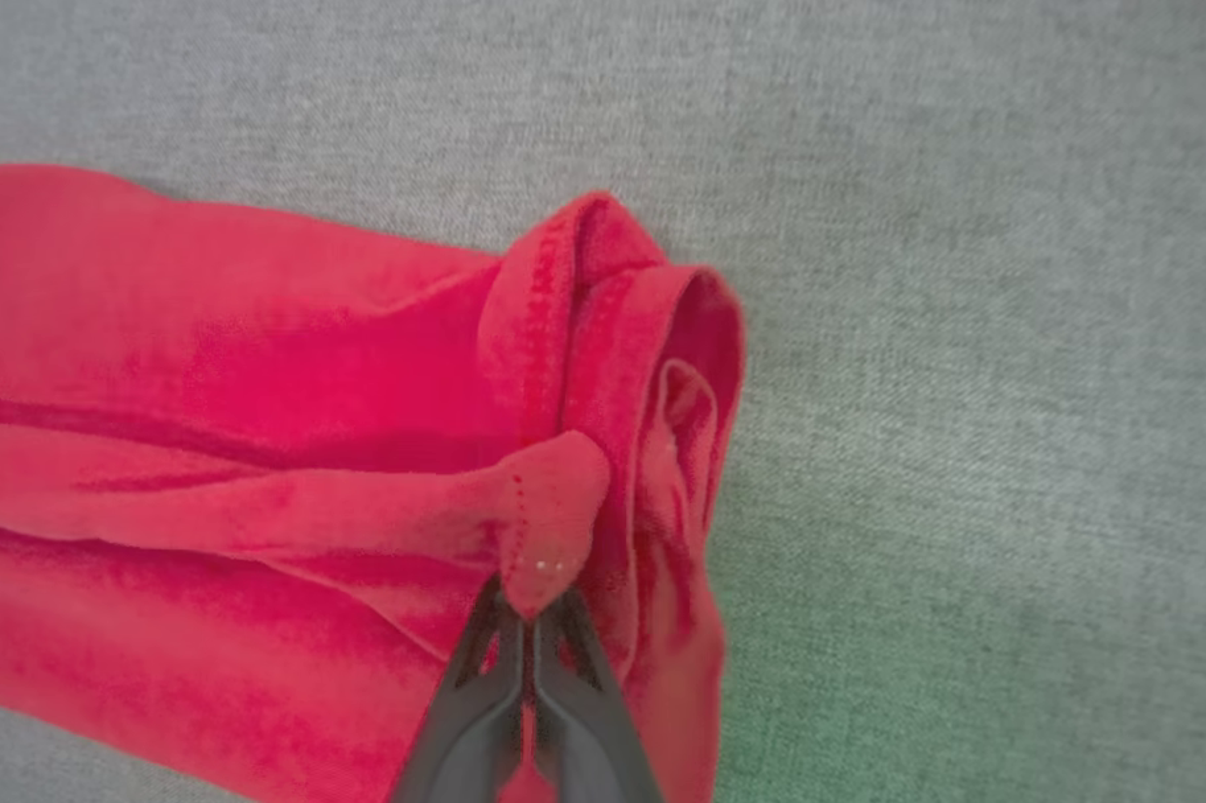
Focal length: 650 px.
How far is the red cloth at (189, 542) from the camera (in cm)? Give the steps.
Actual size ≈ 12.8 cm
Opposite edges: (174, 768), (212, 204)
Apparent size = sqrt((212 - 174)^2 + (768 - 204)^2) = 565 px
Depth = focal length * actual size / apparent size = 650 * 12.8 / 565 = 14.7 cm
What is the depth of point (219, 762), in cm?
14.5
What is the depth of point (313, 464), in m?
0.134
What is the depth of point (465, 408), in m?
0.121
